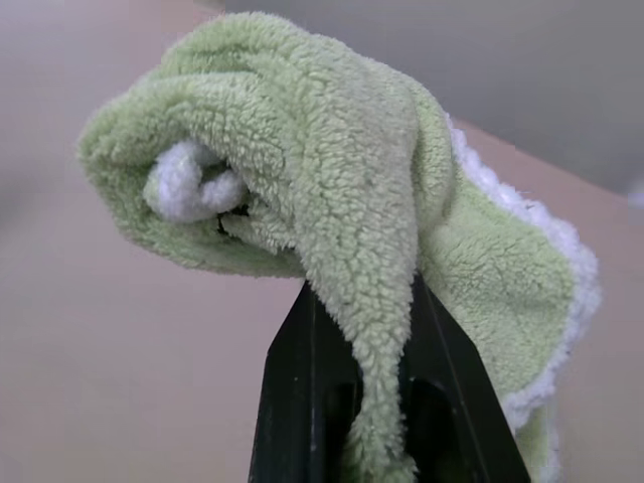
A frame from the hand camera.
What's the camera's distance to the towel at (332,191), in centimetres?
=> approx. 6.3 centimetres
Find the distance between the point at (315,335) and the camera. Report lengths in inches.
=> approx. 2.4 inches
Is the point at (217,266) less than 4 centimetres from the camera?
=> no
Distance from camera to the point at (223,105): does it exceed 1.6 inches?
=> yes
